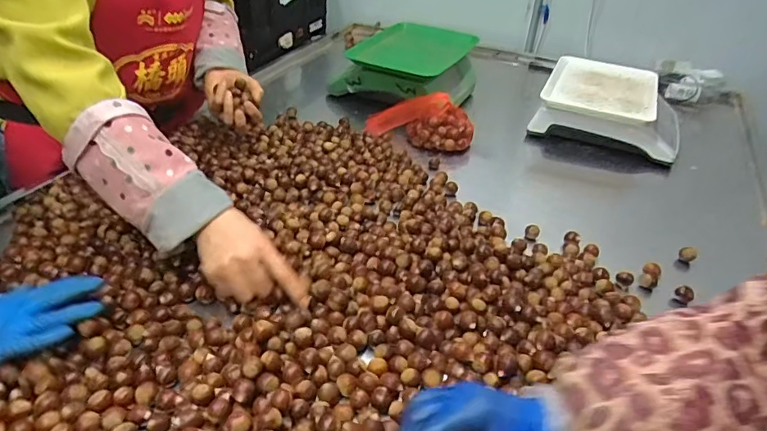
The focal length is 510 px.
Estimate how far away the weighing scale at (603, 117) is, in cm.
107.8
